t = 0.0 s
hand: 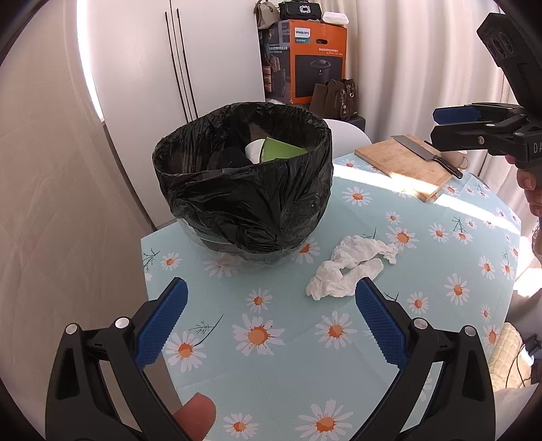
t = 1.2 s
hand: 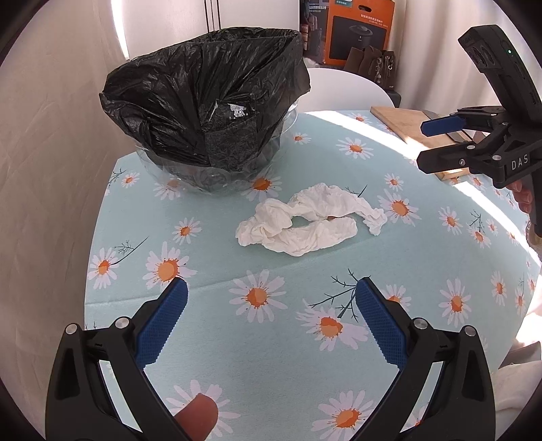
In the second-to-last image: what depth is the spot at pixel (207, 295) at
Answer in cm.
29.3 centimetres, roughly.
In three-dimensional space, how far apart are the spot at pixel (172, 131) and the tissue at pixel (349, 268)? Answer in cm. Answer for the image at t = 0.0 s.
Best guess: 119.0 centimetres.
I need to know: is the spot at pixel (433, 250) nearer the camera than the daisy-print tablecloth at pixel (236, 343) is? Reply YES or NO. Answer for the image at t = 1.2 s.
NO
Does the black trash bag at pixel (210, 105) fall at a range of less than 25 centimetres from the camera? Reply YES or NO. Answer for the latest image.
YES
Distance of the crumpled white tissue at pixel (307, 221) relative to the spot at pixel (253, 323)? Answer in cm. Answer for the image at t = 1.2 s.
~12.4 centimetres
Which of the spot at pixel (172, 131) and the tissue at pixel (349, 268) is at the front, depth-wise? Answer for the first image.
The tissue at pixel (349, 268) is closest.
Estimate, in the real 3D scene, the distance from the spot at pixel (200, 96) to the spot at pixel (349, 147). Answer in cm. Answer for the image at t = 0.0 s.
Close to 91.6 centimetres.
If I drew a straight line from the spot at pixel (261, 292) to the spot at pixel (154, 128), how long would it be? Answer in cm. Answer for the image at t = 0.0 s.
Best guess: 114.1 centimetres.
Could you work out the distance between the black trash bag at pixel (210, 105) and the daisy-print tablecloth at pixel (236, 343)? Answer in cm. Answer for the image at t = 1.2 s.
Just about 20.6 centimetres.
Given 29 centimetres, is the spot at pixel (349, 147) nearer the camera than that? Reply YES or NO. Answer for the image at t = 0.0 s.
NO
